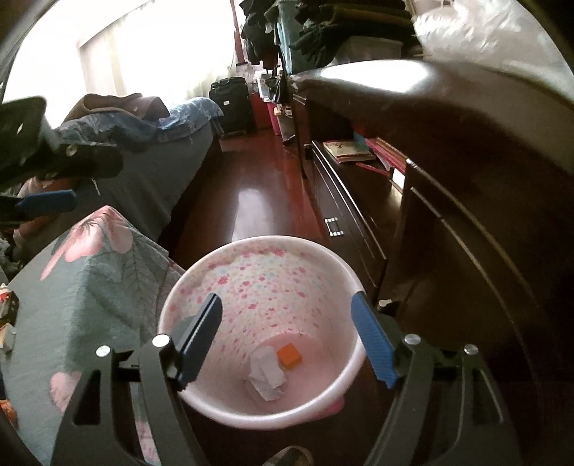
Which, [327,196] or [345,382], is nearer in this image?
[345,382]

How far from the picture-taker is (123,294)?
8.88 inches

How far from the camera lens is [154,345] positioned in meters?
0.06

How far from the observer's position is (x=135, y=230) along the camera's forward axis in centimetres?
32.7

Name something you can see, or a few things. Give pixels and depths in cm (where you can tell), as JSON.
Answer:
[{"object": "dark wooden cabinet", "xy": [466, 214], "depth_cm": 11.9}, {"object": "grey-green flowered cloth", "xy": [89, 286]}, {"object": "crumpled white paper", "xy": [265, 373], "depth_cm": 33.3}, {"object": "pink flower-patterned bin", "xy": [172, 305], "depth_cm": 21.7}, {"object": "small orange block", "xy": [288, 354], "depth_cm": 35.9}]

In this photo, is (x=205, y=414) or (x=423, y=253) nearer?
(x=205, y=414)

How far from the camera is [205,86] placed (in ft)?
7.06

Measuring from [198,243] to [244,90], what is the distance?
6.639 ft

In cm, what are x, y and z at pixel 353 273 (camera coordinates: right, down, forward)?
(6.6, 3.5, 21.4)

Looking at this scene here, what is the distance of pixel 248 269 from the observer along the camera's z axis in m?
0.30

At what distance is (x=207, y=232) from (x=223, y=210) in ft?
0.62

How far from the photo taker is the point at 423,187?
0.552 ft

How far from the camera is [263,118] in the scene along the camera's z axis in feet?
7.57

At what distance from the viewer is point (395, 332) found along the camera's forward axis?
0.249 ft

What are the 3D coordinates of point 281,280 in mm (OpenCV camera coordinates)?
(-10, 61, 318)

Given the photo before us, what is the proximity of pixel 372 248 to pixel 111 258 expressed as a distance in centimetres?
40.1

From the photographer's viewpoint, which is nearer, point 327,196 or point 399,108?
point 399,108

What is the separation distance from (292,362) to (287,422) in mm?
244
